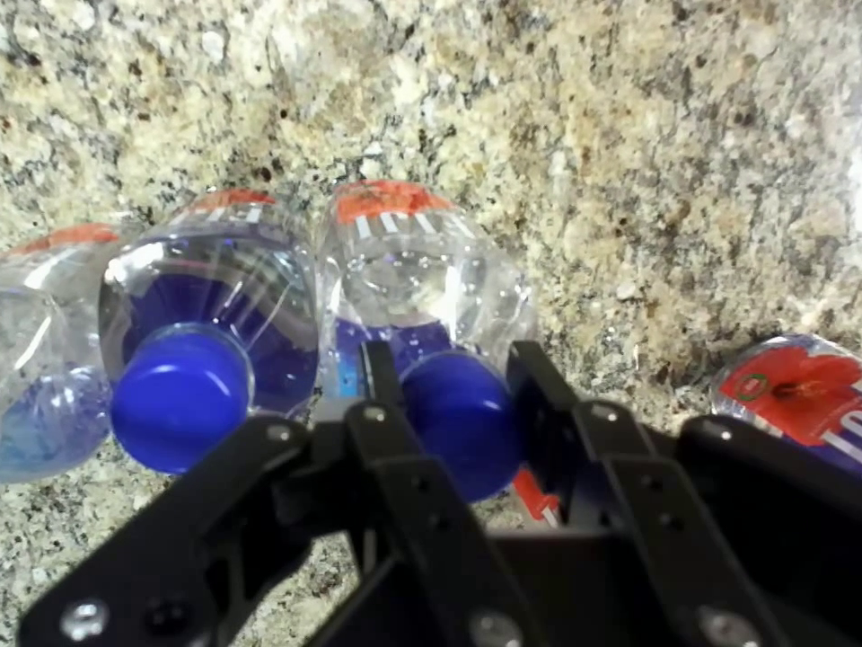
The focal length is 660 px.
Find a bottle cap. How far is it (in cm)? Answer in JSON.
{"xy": [461, 419], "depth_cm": 14.6}
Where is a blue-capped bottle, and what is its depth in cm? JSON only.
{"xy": [210, 331], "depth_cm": 16.1}
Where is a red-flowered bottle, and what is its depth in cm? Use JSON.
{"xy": [809, 392], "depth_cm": 29.2}
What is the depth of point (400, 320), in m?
0.185
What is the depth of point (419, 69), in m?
0.296
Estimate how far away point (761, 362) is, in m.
0.323
